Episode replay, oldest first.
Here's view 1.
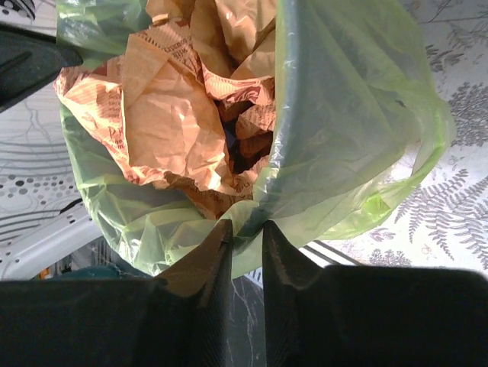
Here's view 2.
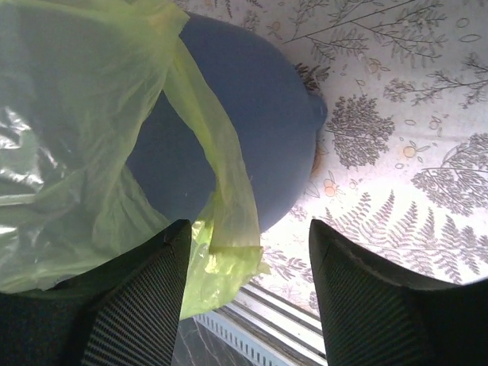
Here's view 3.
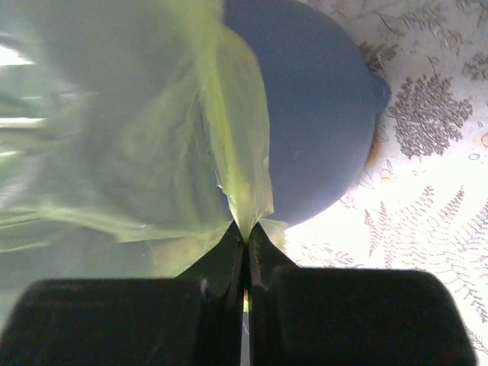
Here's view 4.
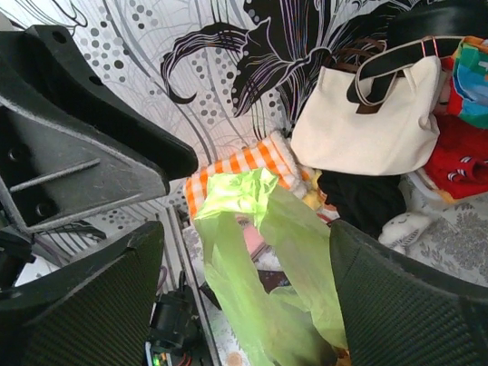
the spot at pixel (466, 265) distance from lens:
60 cm
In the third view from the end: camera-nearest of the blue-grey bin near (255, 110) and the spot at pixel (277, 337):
The blue-grey bin near (255, 110)
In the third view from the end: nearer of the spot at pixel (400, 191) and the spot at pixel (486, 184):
The spot at pixel (486, 184)
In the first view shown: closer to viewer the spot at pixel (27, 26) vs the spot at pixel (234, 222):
The spot at pixel (234, 222)
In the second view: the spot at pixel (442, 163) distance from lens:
22 cm
